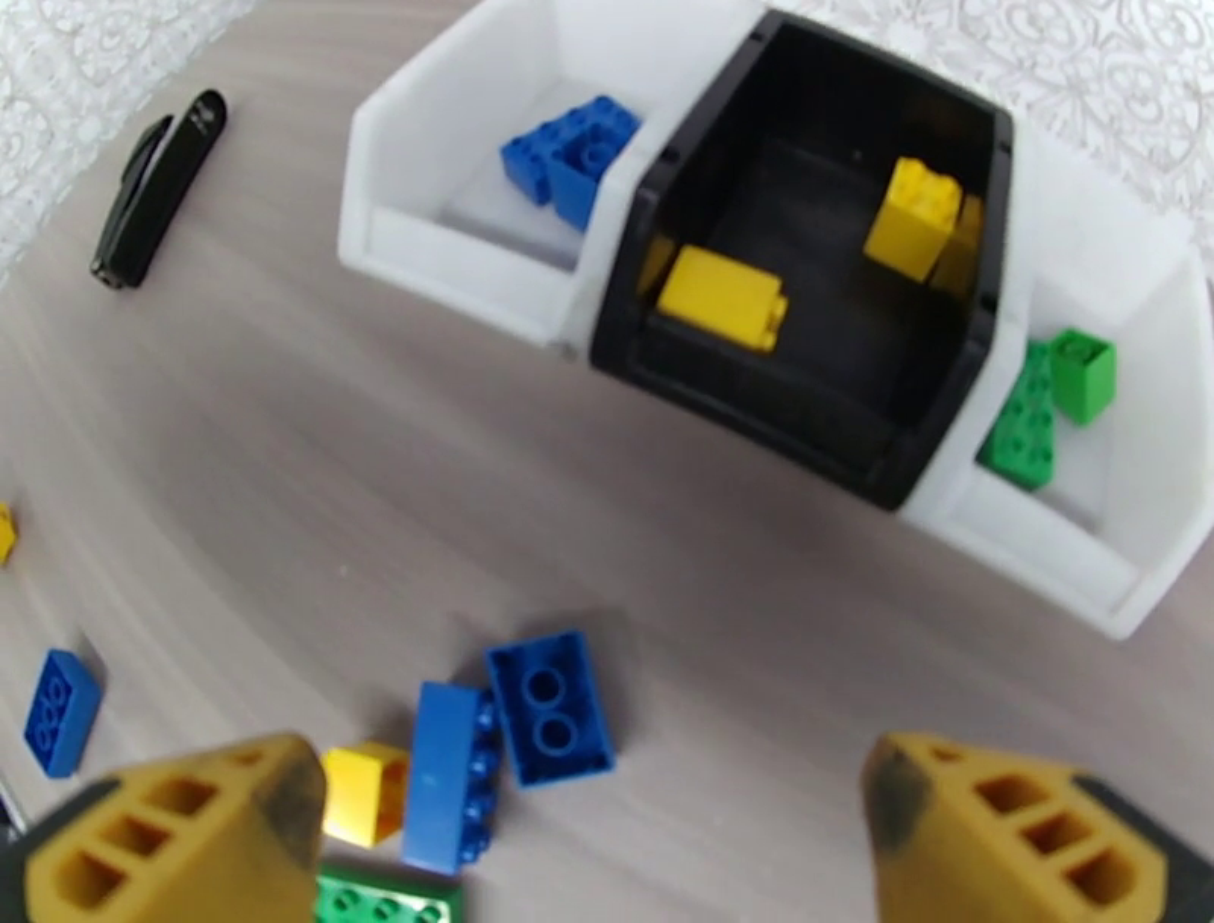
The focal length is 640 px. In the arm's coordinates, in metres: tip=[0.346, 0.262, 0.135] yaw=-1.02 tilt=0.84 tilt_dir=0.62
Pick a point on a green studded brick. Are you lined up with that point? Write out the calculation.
Green studded brick: pixel (386, 897)
Spot straight below the gripper: (634, 734)
Offset right in the picture ≈ -0.087 m
Offset up in the picture ≈ -0.067 m
Picture right, in the arm's axes = (cos(yaw), sin(yaw)) = (cos(-1.02), sin(-1.02)) = (0.523, -0.852)
Picture up, in the arm's axes = (-sin(yaw), cos(yaw)) = (0.852, 0.523)
Move = offset right × picture right + offset up × picture up = -0.087 × (0.523, -0.852) + (-0.067) × (0.852, 0.523) = (-0.103, 0.039) m
New position = tip + move = (0.346, 0.262) + (-0.103, 0.039) = (0.243, 0.301) m
Length of the move = √((-0.103)² + 0.039²) = 0.110 m
Lined up (within 0.02 m)? 0.110 ≥ 0.02, so no
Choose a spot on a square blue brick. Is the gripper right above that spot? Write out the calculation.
Square blue brick: pixel (551, 709)
Spot straight below the gripper: (634, 734)
Offset right in the picture ≈ -0.026 m
Offset up in the picture ≈ 0.009 m
Picture right, in the arm's axes = (cos(yaw), sin(yaw)) = (cos(-1.02), sin(-1.02)) = (0.523, -0.852)
Picture up, in the arm's axes = (-sin(yaw), cos(yaw)) = (0.852, 0.523)
Move = offset right × picture right + offset up × picture up = -0.026 × (0.523, -0.852) + 0.009 × (0.852, 0.523) = (-0.006, 0.027) m
New position = tip + move = (0.346, 0.262) + (-0.006, 0.027) = (0.340, 0.289) m
Length of the move = √((-0.006)² + 0.027²) = 0.028 m
Lined up (within 0.02 m)? 0.028 ≥ 0.02, so no
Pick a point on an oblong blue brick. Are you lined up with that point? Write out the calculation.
Oblong blue brick: pixel (451, 774)
Spot straight below the gripper: (634, 734)
Offset right in the picture ≈ -0.056 m
Offset up in the picture ≈ -0.013 m
Picture right, in the arm's axes = (cos(yaw), sin(yaw)) = (cos(-1.02), sin(-1.02)) = (0.523, -0.852)
Picture up, in the arm's axes = (-sin(yaw), cos(yaw)) = (0.852, 0.523)
Move = offset right × picture right + offset up × picture up = -0.056 × (0.523, -0.852) + (-0.013) × (0.852, 0.523) = (-0.040, 0.041) m
New position = tip + move = (0.346, 0.262) + (-0.040, 0.041) = (0.306, 0.303) m
Length of the move = √((-0.040)² + 0.041²) = 0.057 m
Lined up (within 0.02 m)? 0.057 ≥ 0.02, so no
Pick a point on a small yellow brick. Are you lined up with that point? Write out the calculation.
Small yellow brick: pixel (363, 794)
Spot straight below the gripper: (634, 734)
Offset right in the picture ≈ -0.087 m
Offset up in the picture ≈ -0.024 m
Picture right, in the arm's axes = (cos(yaw), sin(yaw)) = (cos(-1.02), sin(-1.02)) = (0.523, -0.852)
Picture up, in the arm's axes = (-sin(yaw), cos(yaw)) = (0.852, 0.523)
Move = offset right × picture right + offset up × picture up = -0.087 × (0.523, -0.852) + (-0.024) × (0.852, 0.523) = (-0.066, 0.062) m
New position = tip + move = (0.346, 0.262) + (-0.066, 0.062) = (0.280, 0.324) m
Length of the move = √((-0.066)² + 0.062²) = 0.091 m
Lined up (within 0.02 m)? 0.091 ≥ 0.02, so no
